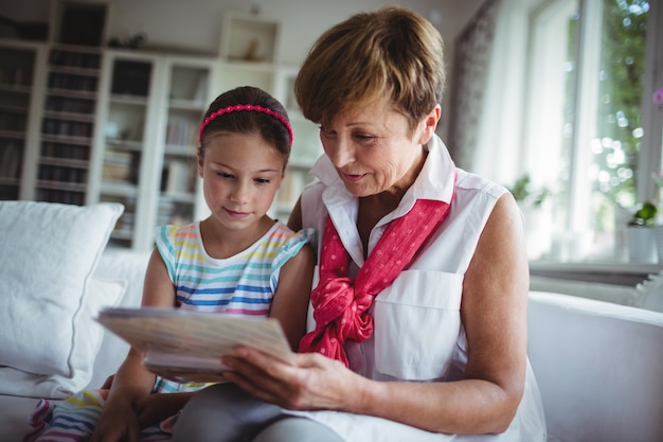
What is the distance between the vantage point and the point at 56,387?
1336mm

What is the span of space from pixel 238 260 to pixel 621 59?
2541 millimetres

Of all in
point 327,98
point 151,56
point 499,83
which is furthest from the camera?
point 151,56

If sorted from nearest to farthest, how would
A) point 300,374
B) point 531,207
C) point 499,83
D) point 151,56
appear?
point 300,374 → point 531,207 → point 499,83 → point 151,56

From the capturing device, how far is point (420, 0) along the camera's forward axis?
5668 mm

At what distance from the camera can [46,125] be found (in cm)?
535

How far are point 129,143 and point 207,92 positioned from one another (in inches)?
33.1

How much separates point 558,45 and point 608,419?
3.34m

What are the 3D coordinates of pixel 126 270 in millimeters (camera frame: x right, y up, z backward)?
(-602, -146, -1739)

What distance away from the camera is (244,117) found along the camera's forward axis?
1.17m

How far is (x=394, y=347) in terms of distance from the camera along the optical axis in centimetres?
103

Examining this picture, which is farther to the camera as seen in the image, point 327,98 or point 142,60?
point 142,60

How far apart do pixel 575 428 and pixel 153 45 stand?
536cm

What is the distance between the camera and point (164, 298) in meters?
1.20

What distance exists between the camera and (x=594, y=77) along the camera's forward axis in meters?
3.26

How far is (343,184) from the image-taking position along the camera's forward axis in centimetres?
127

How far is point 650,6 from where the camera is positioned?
2566 mm

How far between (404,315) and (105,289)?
3.18 ft

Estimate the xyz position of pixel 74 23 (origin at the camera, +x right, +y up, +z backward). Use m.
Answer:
(-2.35, 1.80, -5.41)

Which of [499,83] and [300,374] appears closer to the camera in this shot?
[300,374]

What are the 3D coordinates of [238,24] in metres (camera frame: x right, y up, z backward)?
(-0.87, 1.85, -5.58)

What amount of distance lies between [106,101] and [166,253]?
457 centimetres

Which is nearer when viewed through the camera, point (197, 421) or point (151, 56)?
point (197, 421)
